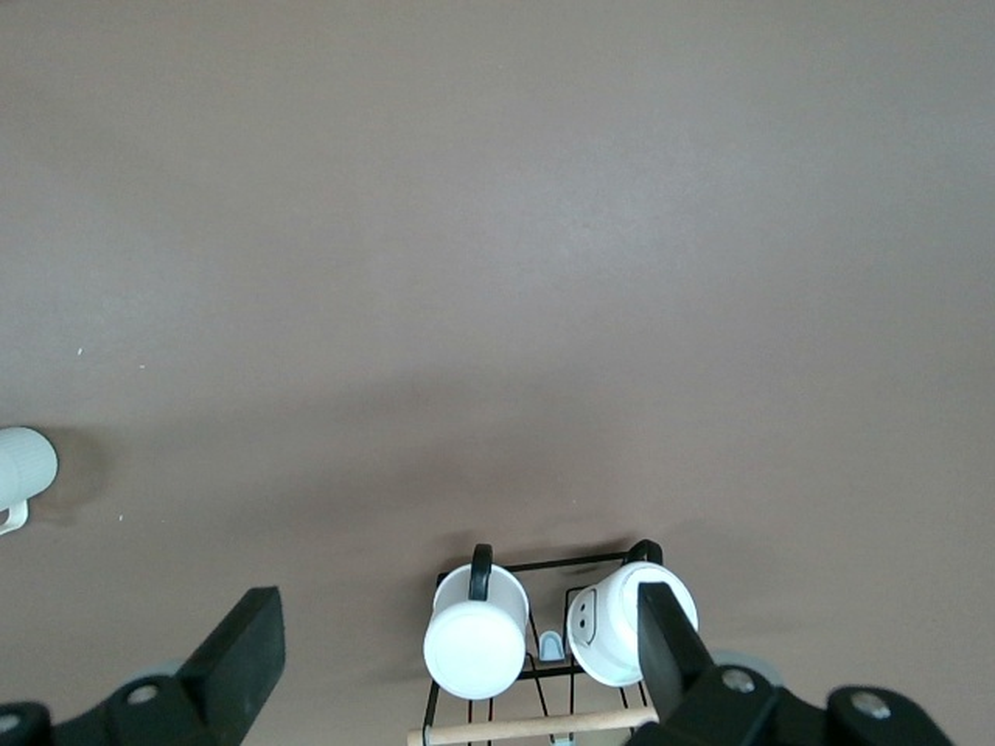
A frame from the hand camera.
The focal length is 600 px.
**how far away is the cup at x=474, y=637 from the camera in this shot
1: 36.9 in
2: 19.9 in
3: 68.6 in
4: 127.5 in**
2

**In camera terms, does the TCP go up or down to point at the cup at x=474, y=637?
1: up
2: down**
2

